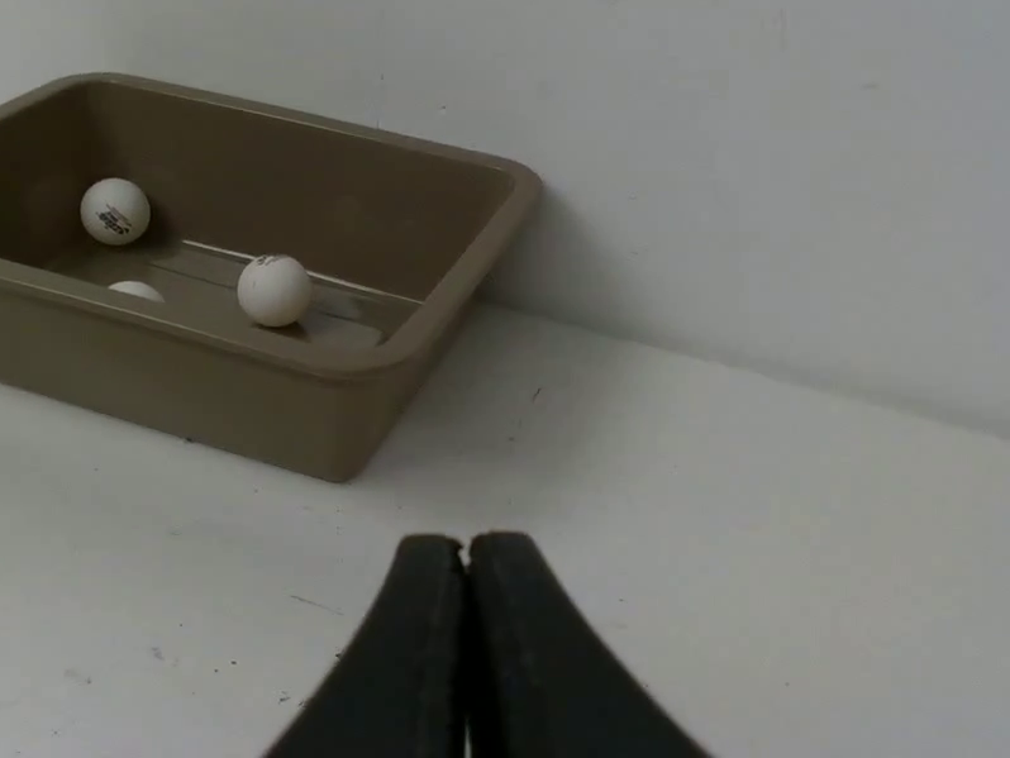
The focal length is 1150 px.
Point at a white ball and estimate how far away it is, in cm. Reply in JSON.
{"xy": [115, 211], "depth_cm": 63.9}
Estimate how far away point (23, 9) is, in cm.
67.3
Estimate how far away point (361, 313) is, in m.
0.622
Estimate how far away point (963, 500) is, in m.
0.536
